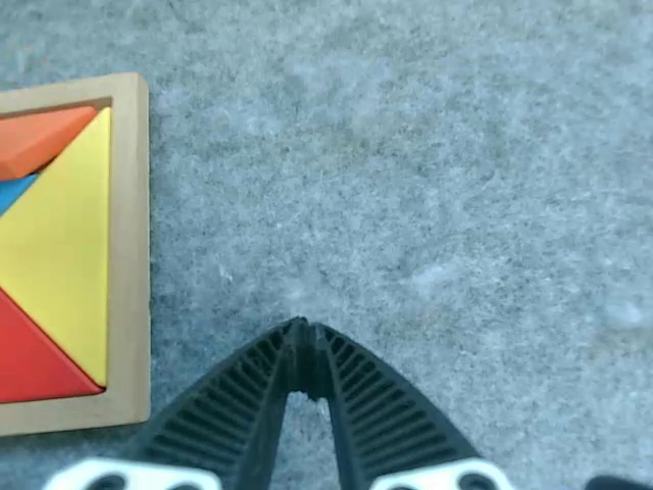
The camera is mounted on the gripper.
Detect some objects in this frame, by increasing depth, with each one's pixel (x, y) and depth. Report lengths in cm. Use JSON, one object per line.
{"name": "red triangle block", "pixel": [33, 368], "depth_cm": 14.2}
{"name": "wooden puzzle tray", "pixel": [74, 258], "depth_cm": 14.9}
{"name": "yellow triangle block", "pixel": [54, 239], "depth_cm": 15.1}
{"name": "orange block", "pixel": [28, 143], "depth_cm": 15.6}
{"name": "blue block", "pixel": [10, 191], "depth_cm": 15.6}

